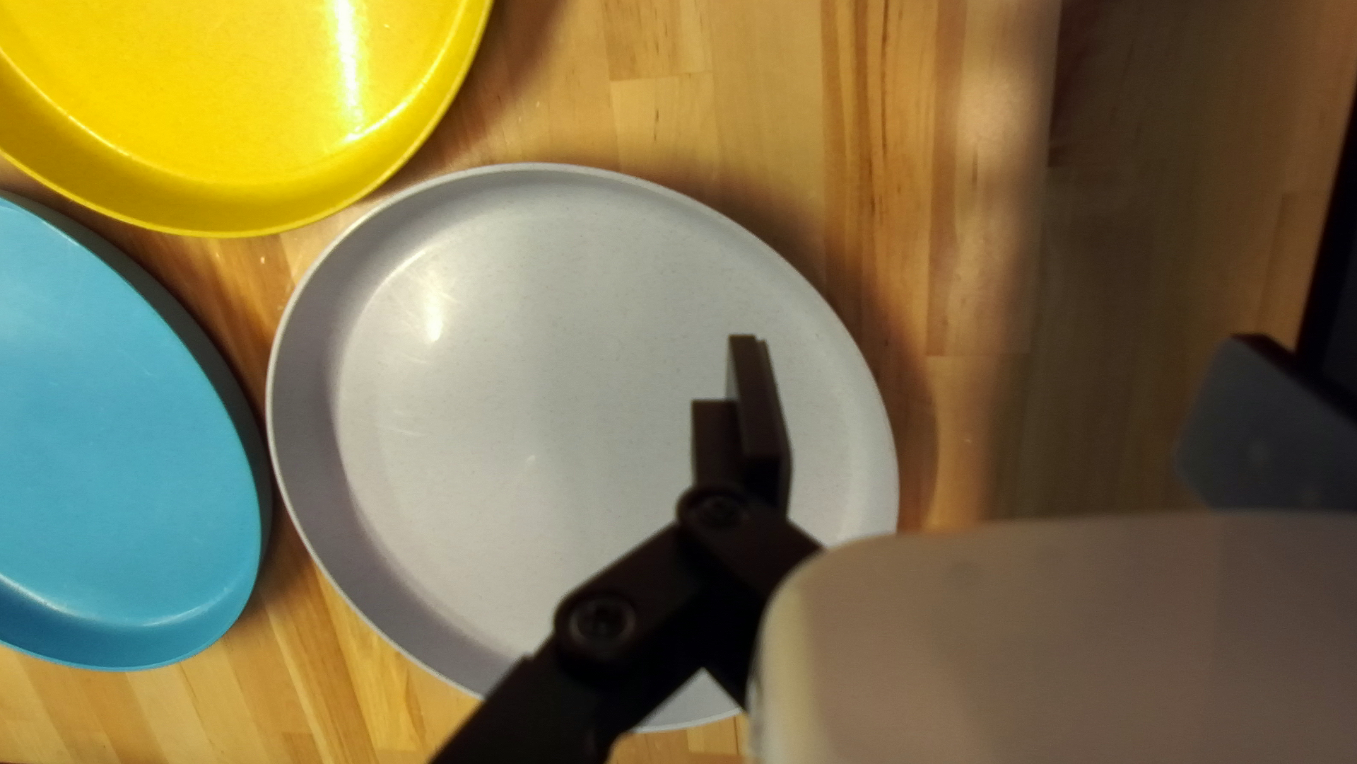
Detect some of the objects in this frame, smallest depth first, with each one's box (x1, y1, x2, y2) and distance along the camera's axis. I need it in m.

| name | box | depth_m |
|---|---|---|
| yellow plate | [0, 0, 491, 236] | 0.277 |
| gray plate | [267, 164, 898, 694] | 0.306 |
| blue plate | [0, 194, 271, 671] | 0.358 |

